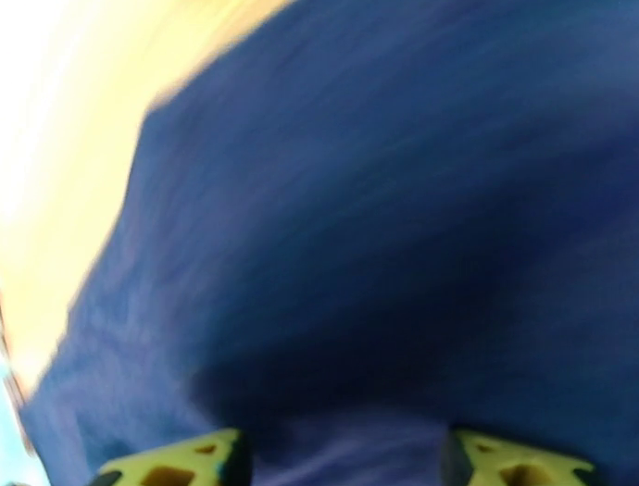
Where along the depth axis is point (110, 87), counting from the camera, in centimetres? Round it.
Somewhere near 19 centimetres.
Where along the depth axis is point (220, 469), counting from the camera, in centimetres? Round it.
Somewhere near 7 centimetres.
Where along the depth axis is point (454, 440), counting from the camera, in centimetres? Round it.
Somewhere near 8 centimetres.
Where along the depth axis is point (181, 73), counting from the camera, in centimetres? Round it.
Somewhere near 15 centimetres.
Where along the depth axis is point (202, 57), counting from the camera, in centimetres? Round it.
Somewhere near 14 centimetres.
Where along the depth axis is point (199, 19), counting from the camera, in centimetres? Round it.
Somewhere near 14 centimetres.
